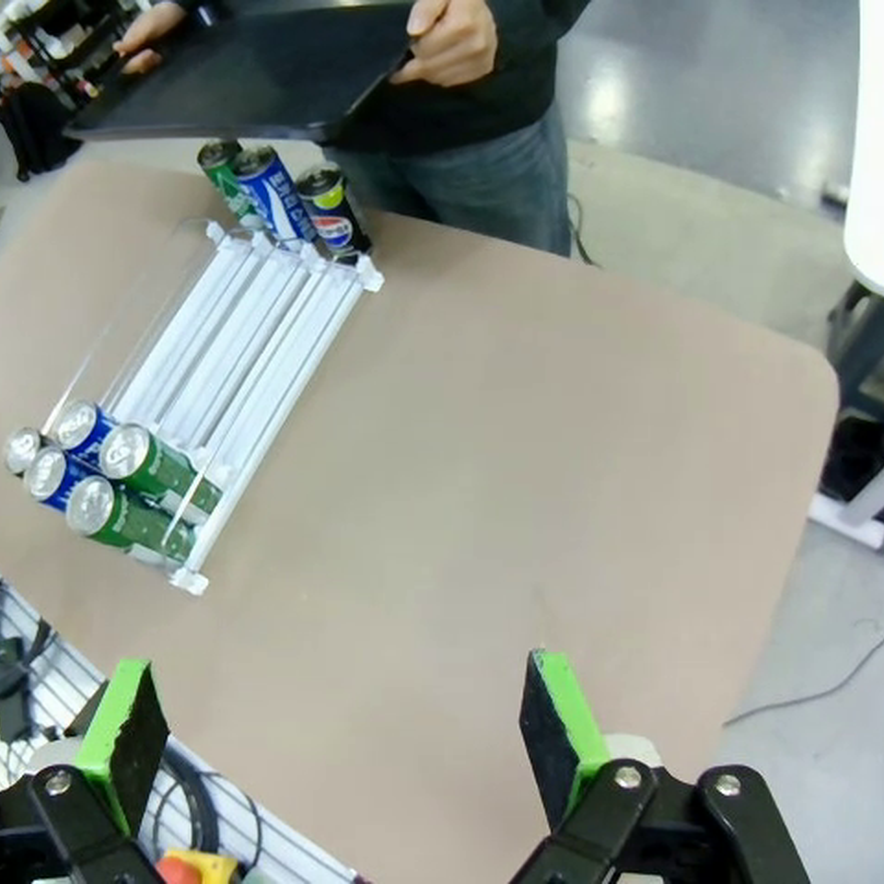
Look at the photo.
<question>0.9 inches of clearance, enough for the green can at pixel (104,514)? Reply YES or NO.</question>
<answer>NO</answer>
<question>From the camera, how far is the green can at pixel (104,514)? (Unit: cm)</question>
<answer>52.6 centimetres</answer>
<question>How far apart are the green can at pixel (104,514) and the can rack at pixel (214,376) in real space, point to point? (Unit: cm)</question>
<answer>24.0 centimetres</answer>
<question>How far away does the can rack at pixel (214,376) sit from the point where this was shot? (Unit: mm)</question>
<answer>717 millimetres</answer>
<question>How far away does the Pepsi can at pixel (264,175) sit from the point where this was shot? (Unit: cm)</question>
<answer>64.9 centimetres</answer>
